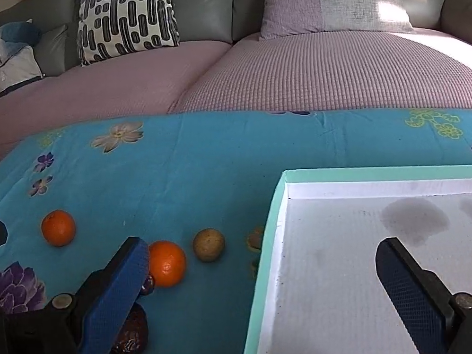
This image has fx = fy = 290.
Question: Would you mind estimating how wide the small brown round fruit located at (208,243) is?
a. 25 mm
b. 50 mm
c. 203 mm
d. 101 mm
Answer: a

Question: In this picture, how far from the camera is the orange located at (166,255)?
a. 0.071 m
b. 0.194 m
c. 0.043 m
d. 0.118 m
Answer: b

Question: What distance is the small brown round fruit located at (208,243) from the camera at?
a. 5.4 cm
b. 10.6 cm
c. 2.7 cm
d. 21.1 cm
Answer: d

